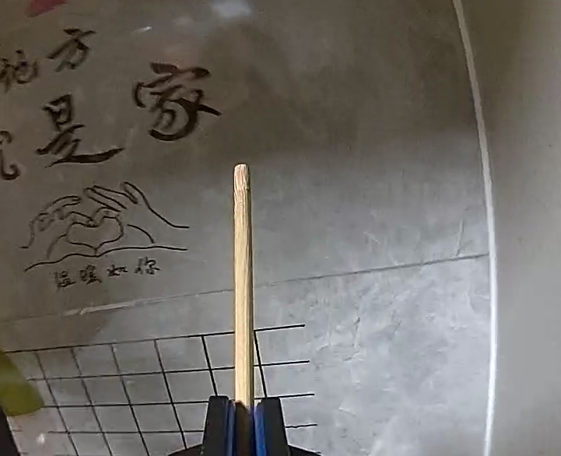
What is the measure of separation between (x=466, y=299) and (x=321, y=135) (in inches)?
6.17

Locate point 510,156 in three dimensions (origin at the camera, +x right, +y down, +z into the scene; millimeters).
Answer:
(139, -47, 266)

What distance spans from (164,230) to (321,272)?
11.7 cm

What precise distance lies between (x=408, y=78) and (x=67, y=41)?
0.244 metres

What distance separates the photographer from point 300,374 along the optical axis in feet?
1.172

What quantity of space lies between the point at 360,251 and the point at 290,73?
0.428 ft

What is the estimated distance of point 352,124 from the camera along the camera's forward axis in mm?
312

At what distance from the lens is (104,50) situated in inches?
12.36

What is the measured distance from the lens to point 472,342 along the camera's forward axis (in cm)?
33.8

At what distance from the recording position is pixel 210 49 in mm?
308

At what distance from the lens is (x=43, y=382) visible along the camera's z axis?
1.265 feet

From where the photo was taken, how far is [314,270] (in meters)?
0.337

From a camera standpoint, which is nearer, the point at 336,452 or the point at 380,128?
the point at 380,128

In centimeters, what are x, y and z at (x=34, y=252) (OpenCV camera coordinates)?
(-20.0, 1.6, 35.5)

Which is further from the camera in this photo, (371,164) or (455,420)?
(455,420)

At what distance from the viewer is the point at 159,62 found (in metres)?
0.313

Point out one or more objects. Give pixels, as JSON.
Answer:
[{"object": "wooden chopstick", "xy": [243, 265]}]

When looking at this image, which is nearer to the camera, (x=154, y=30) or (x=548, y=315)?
(x=548, y=315)
